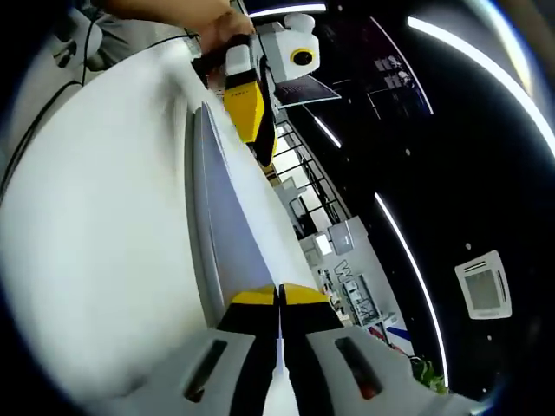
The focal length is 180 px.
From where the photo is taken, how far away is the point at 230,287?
0.326 feet

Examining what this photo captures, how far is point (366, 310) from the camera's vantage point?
158.68 inches

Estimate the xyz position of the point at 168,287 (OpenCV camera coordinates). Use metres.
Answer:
(-0.053, 0.040, 0.071)

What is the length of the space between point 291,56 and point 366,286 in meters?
5.37

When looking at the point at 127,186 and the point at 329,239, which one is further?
the point at 329,239

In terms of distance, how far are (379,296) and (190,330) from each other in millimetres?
5583

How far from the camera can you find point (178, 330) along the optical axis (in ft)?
0.20

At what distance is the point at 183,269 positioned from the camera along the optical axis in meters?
0.09

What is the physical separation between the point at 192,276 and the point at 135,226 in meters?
0.04

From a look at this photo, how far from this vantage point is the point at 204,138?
0.16 m

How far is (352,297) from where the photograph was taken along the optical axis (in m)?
4.24

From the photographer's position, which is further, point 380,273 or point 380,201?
point 380,273

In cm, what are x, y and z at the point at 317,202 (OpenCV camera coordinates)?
(127.9, -9.6, 582.5)

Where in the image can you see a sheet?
[227, 227]

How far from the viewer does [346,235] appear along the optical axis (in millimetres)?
3018

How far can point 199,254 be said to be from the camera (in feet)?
0.36

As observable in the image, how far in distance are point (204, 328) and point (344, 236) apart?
126.60 inches

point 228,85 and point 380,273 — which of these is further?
point 380,273
